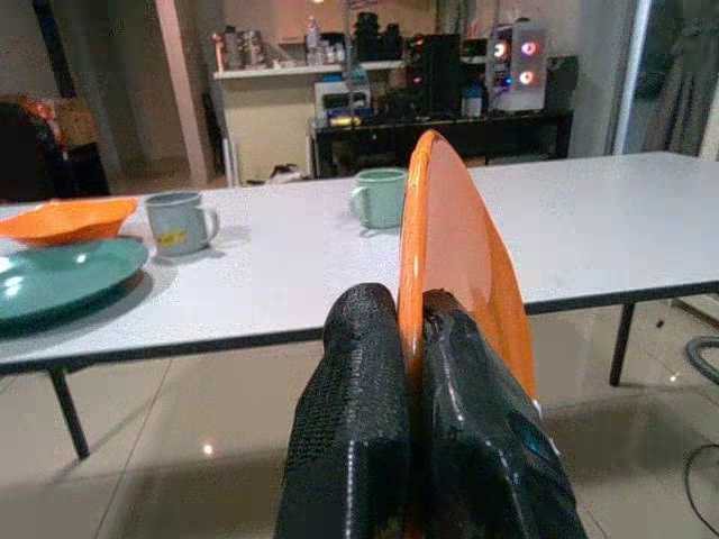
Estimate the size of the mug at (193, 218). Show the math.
Physical size ≈ 9.3 cm
Edges: (152, 229), (216, 213)
Size in pixels = √((216 - 152)² + (229 - 213)²) = 66 px
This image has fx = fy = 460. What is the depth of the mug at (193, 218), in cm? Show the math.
Depth = focal length · physical size / size in pixels = 460 · 9.3 / 66 = 64.8 cm
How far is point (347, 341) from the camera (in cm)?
7.3
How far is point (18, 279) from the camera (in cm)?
56.9
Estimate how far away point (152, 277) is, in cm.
58.2
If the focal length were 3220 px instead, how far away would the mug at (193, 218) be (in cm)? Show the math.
Depth = focal length · physical size / size in pixels = 3220 · 9.3 / 66 = 453.7 cm
